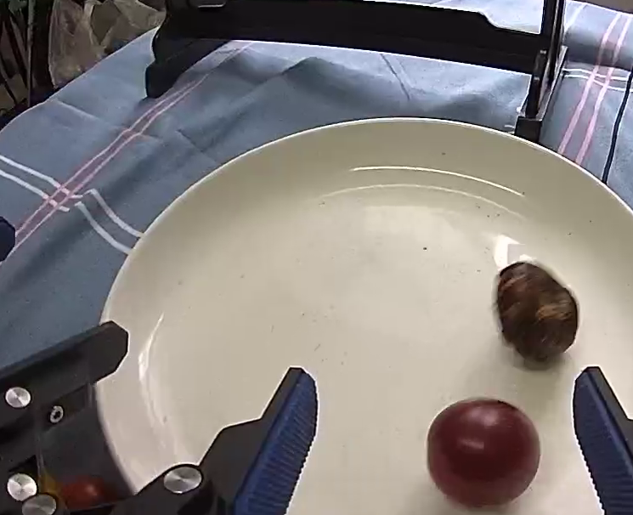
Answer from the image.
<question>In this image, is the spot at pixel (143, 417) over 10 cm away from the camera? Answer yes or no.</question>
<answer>yes</answer>
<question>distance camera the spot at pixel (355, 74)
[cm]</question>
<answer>41.8 cm</answer>
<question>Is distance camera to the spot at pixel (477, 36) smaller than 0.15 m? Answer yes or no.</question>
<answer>no</answer>
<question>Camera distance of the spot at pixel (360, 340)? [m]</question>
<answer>0.233 m</answer>
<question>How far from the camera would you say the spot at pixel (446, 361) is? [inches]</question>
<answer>8.5 in</answer>
